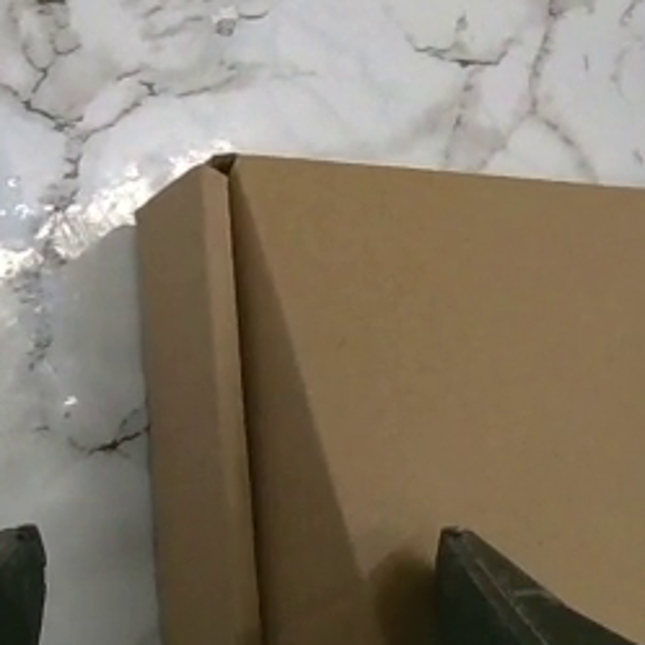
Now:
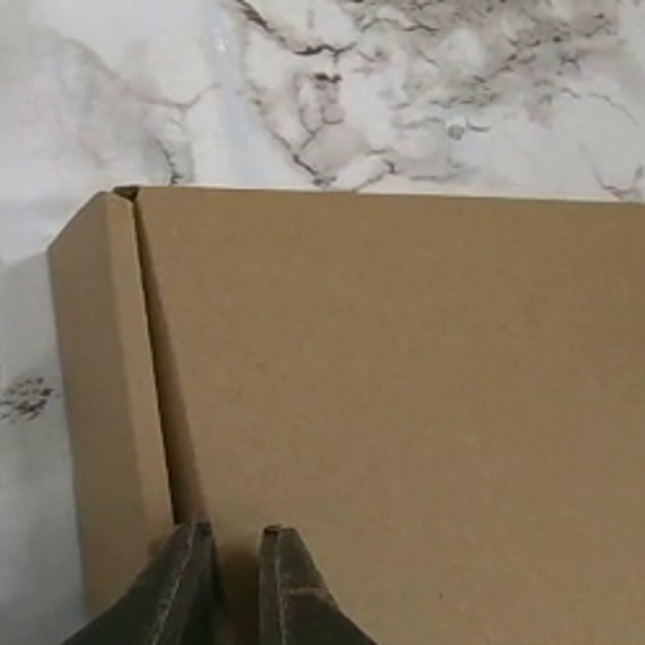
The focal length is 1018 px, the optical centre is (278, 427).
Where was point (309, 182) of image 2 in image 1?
[52, 128]
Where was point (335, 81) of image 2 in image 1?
[62, 0]
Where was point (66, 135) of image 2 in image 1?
out of view
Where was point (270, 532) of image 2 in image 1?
moved
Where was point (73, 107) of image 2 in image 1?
out of view
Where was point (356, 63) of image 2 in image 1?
out of view
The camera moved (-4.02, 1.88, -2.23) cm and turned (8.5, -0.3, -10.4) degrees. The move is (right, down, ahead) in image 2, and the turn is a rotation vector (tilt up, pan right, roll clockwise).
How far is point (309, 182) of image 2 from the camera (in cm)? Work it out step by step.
Match in image 1: (52, 128)
Lens distortion: small
With the camera's turn undone = (52, 128) rotated by (-8.5, 0.3, 10.4) degrees = (107, 252)
Parallax in x = 107 − 309 = -202 px
Pixels from centre = 107 − 278 = -171 px
Depth = (focal length × move right − pixels from centre × move ahead) ÷ parallax = (1018 × (-4.02) − (-171) × (-2.23)) ÷ (-202) = (-4092.36 − 381.33) ÷ (-202) = -4473.69 ÷ (-202) = 22.1 cm
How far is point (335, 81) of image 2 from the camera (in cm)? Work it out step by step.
Match in image 1: (62, 0)
Lens distortion: small
With the camera's turn undone = (62, 0) rotated by (-8.5, 0.3, 10.4) degrees = (142, 139)
Parallax in x = 142 − 335 = -193 px
Pixels from centre = 142 − 278 = -136 px
Depth = (focal length × move right − pixels from centre × move ahead) ÷ parallax = (1018 × (-4.02) − (-136) × (-2.23)) ÷ (-193) = (-4092.36 − 303.28) ÷ (-193) = -4395.64 ÷ (-193) = 22.8 cm
